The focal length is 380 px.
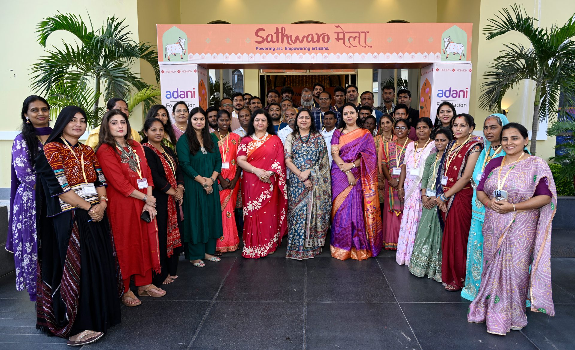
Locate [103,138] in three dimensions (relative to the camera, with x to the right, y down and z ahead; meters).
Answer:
(-1.42, -0.28, 2.93)

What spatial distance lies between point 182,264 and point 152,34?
17.3 ft

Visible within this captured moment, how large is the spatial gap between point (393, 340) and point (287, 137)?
2363 mm

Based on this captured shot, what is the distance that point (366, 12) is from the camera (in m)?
9.64

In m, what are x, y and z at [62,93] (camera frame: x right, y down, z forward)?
(-3.13, -1.14, 5.27)

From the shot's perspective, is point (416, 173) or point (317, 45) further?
point (317, 45)

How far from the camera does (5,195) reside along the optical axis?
736cm

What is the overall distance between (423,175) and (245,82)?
7.37m

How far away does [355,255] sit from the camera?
166 inches

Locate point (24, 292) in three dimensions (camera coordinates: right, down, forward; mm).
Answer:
(-2422, 1085, 3482)

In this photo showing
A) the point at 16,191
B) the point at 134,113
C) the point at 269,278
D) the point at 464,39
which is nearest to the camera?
the point at 16,191

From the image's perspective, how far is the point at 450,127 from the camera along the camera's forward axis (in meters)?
3.99

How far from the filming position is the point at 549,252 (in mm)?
2650

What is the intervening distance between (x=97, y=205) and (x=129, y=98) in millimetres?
4027

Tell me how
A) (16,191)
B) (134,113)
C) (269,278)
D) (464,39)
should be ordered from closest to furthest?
1. (16,191)
2. (269,278)
3. (464,39)
4. (134,113)

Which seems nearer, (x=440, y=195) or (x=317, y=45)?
(x=440, y=195)

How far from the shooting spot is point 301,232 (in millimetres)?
4172

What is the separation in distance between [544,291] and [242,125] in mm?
3764

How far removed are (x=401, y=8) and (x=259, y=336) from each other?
941 centimetres

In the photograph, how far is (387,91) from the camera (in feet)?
20.0

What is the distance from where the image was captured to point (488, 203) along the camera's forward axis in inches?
111

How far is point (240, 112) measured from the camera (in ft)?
16.5

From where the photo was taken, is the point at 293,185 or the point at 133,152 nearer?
the point at 133,152
